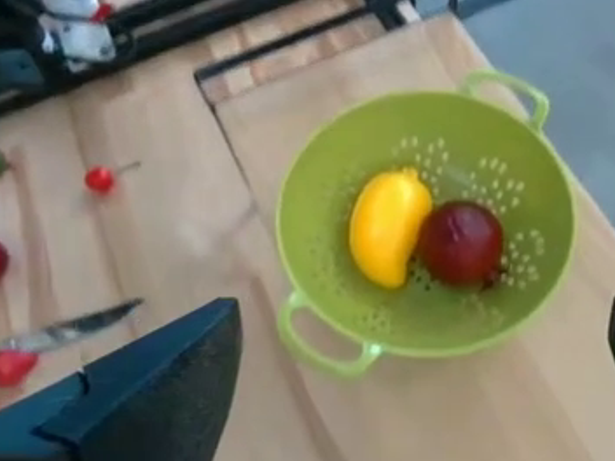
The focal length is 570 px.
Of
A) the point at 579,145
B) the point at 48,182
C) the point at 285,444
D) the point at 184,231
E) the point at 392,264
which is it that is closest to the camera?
the point at 392,264

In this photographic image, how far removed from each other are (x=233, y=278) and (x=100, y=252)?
133mm

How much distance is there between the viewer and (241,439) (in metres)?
0.461

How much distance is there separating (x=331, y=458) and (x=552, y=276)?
0.259 metres

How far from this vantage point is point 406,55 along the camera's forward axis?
42.1cm

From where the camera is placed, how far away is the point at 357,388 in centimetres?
31.9

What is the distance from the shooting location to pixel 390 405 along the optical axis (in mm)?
311

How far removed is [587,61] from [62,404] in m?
1.853

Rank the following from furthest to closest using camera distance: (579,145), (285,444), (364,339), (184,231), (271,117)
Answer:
(579,145) → (184,231) → (285,444) → (271,117) → (364,339)

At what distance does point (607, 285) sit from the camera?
317mm

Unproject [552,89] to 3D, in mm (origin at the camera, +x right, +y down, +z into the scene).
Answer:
(724, -415, 1594)

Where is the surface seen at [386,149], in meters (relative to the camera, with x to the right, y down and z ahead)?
(0.048, -0.049, 0.338)

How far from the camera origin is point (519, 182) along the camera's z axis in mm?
311

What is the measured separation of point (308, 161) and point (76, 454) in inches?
10.21

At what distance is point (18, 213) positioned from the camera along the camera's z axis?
60.0 cm

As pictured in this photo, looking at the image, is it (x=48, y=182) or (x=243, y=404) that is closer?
(x=243, y=404)

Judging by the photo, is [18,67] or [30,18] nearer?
[18,67]

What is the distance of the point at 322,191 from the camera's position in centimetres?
32.7

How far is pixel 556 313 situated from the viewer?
12.42 inches

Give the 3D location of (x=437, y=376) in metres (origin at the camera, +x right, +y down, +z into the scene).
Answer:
(0.074, 0.082, 0.313)

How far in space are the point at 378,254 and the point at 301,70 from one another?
181mm

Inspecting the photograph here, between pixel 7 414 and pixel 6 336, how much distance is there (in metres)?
0.529

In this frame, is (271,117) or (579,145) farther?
(579,145)
